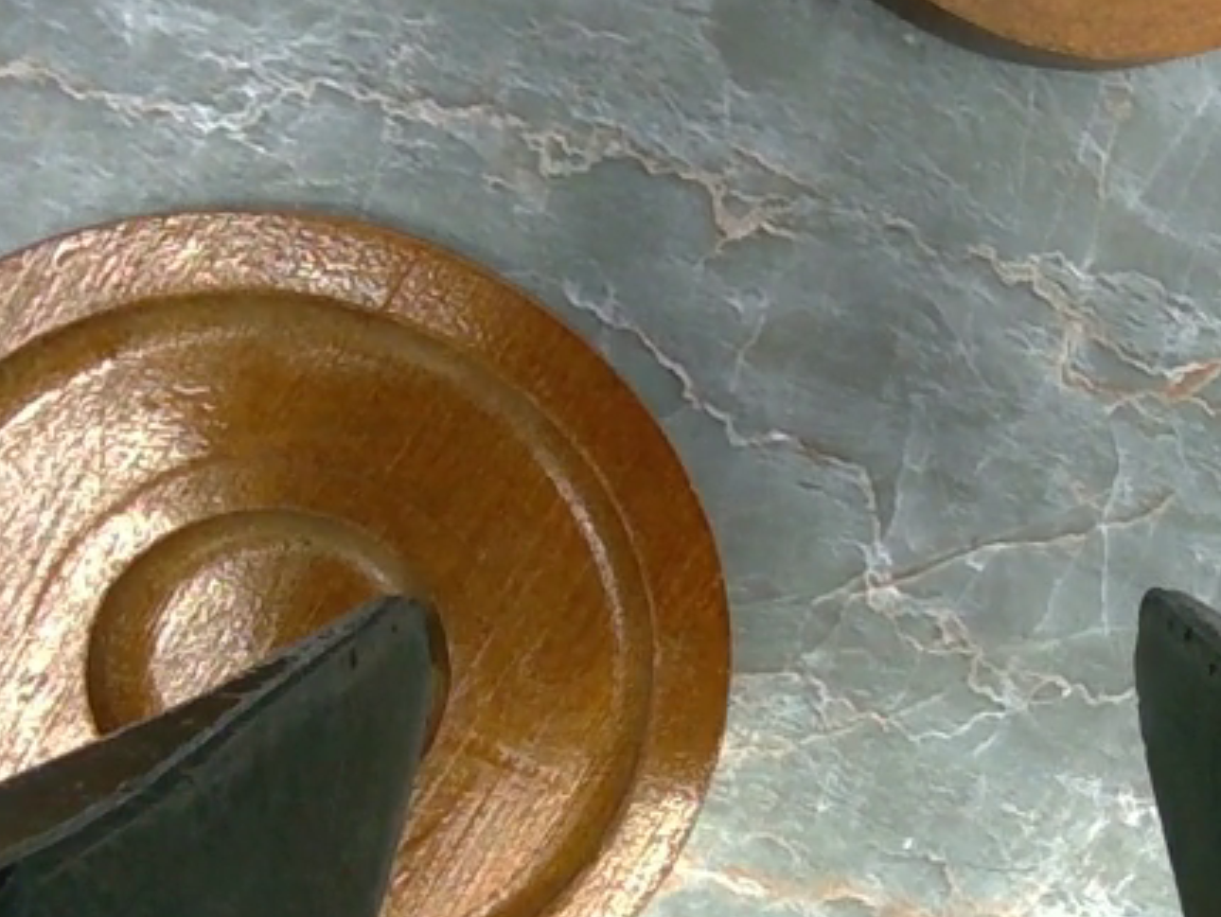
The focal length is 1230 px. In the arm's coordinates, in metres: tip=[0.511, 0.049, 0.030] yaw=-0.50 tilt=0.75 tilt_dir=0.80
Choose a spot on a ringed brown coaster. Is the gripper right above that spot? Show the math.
Ringed brown coaster: at (217, 424)
Where the gripper would land: (746, 588)
Offset right in the image ≈ -0.063 m
Offset up in the image ≈ 0.025 m
Image right, in the arm's axes = (cos(yaw), sin(yaw)) = (cos(-0.50), sin(-0.50)) = (0.878, -0.479)
Image up, in the arm's axes = (-sin(yaw), cos(yaw)) = (0.479, 0.878)
Move = offset right * image right + offset up * image up = -0.063 * (0.878, -0.479) + 0.025 * (0.479, 0.878) = (-0.043, 0.052) m
Goal = tip + move = (0.511, 0.049) + (-0.043, 0.052) = (0.468, 0.101) m
Length of the move = sqrt((-0.043)^2 + 0.052^2) = 0.067 m
Lined up (within 0.02 m)? 0.067 >= 0.02, so no
